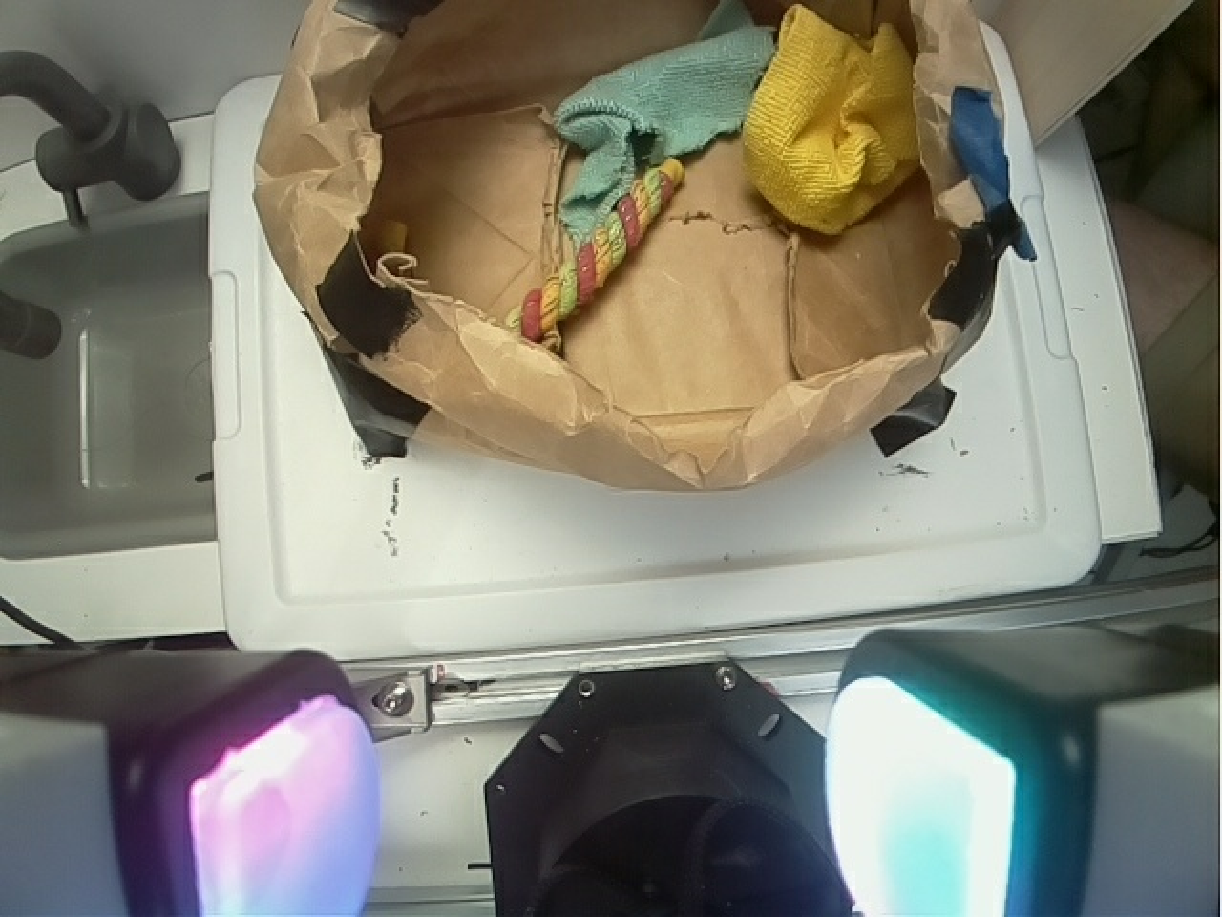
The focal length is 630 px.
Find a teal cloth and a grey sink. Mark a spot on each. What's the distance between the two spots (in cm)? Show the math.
Teal cloth: pixel (638, 106), depth: about 28.5 cm
Grey sink: pixel (98, 384), depth: about 31.9 cm
Offset in the image plane: about 30.9 cm
Depth offset = 31.9 - 28.5 = 3.4 cm
Straight-line distance = sqrt(offset in the image plane^2 + depth offset^2) = sqrt(30.9^2 + 3.4^2) = 31.1 cm
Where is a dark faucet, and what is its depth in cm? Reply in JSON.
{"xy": [84, 132], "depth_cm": 27.8}
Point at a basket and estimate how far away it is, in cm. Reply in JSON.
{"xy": [575, 411], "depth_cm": 17.1}
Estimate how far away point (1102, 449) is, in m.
0.283
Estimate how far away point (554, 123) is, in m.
0.284
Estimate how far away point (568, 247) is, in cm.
29.2
